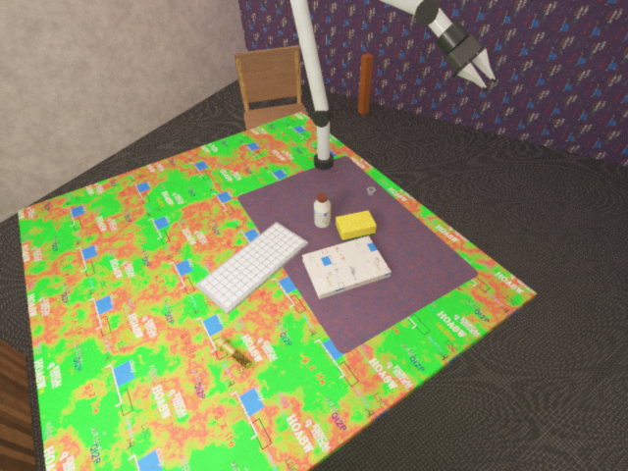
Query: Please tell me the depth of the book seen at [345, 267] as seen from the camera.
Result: The depth is 0.948 metres.
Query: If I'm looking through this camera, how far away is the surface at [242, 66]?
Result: The depth is 2.300 metres.
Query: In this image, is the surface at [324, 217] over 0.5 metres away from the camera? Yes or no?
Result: yes
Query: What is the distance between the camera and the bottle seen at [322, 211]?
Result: The camera is 1.027 metres from the bottle seen at [322, 211].
